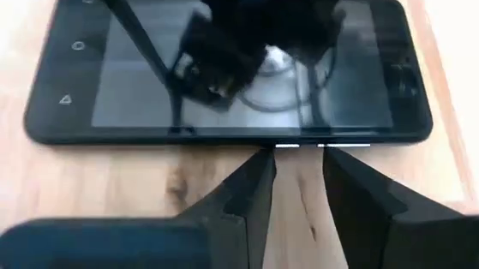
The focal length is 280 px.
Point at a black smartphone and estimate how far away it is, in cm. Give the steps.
Location: (180, 64)
Endpoints: (41, 58), (416, 60)
Apparent size = √((416 - 41)² + (60 - 58)²) = 375 px
True size ≈ 15.4 cm
Distance = focal length × true size / apparent size = 280 × 15.4 / 375 = 11.5 cm
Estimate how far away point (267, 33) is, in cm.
11.7
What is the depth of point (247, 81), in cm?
11.0
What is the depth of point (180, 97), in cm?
10.6
